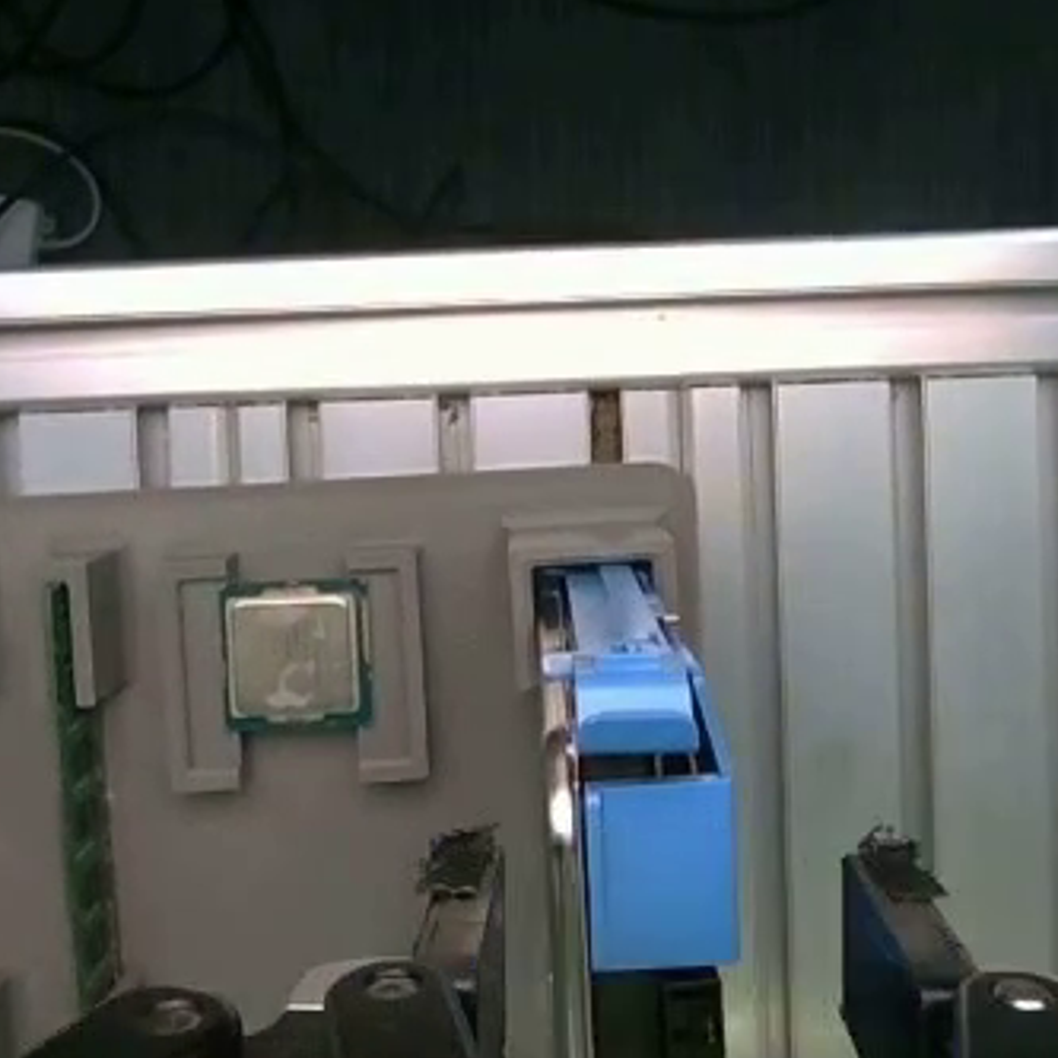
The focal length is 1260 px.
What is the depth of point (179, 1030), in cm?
10.0
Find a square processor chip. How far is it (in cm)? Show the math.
Location: (293, 637)
Edge pixels: (295, 583), (295, 725)
Size in pixels = 725 - 583 = 142 px
True size ~ 3.6 cm
Depth = focal length * true size / size in pixels = 1260 * 3.6 / 142 = 31.9 cm
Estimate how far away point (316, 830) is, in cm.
32.2
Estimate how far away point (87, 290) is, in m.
0.326
